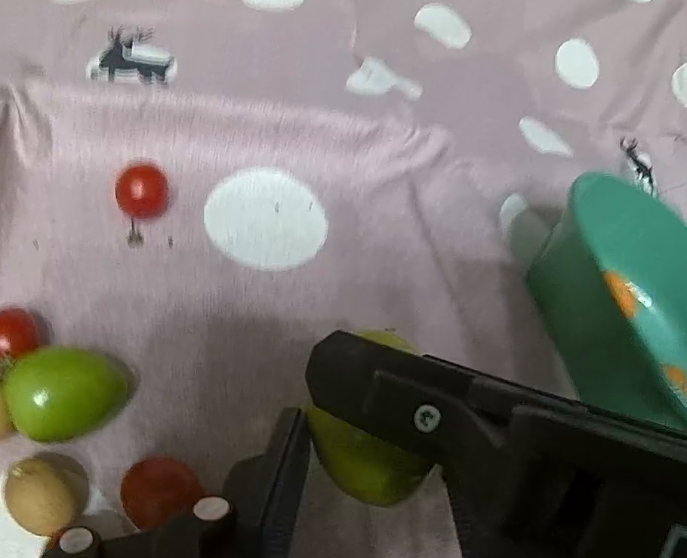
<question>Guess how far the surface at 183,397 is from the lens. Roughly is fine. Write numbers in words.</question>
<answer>Seven inches.</answer>
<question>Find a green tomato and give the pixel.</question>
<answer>63,392</answer>
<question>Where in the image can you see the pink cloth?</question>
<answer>305,77</answer>
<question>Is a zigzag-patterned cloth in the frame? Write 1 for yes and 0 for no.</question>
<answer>0</answer>
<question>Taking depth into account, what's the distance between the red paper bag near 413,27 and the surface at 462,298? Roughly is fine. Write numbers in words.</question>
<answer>Not in this picture.</answer>
